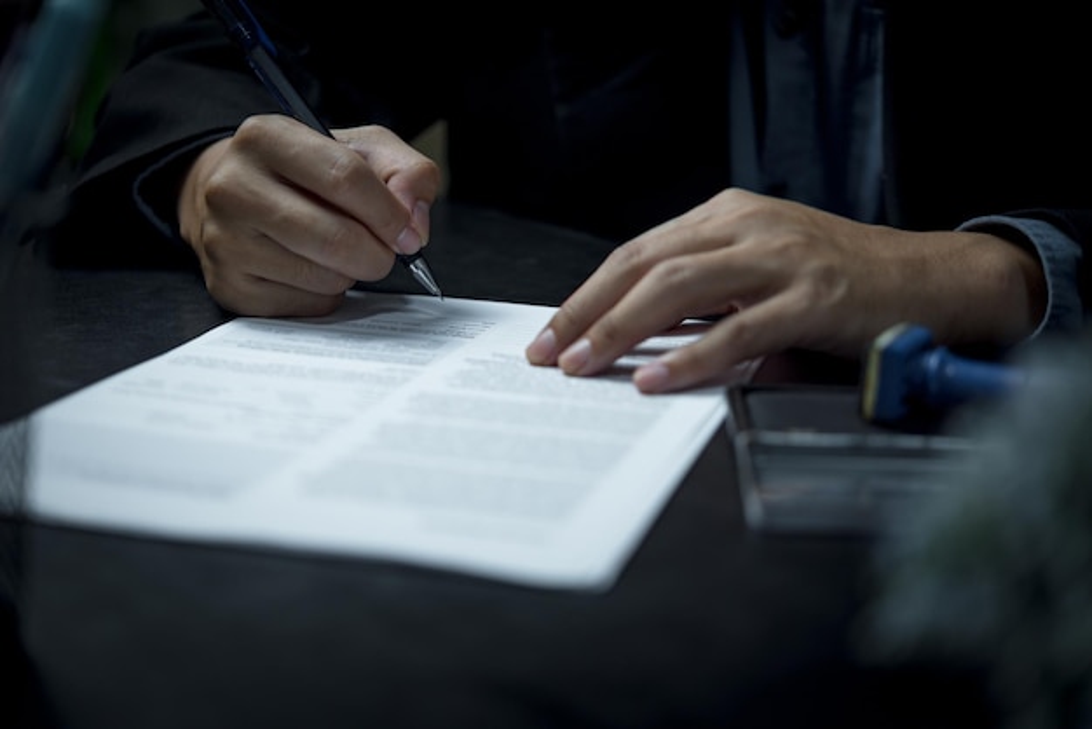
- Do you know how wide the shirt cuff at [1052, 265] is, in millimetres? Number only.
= 59
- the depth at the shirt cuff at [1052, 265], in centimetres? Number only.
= 76.9
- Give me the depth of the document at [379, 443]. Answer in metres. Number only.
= 0.626
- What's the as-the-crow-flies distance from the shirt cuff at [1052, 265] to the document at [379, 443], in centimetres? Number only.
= 32.5
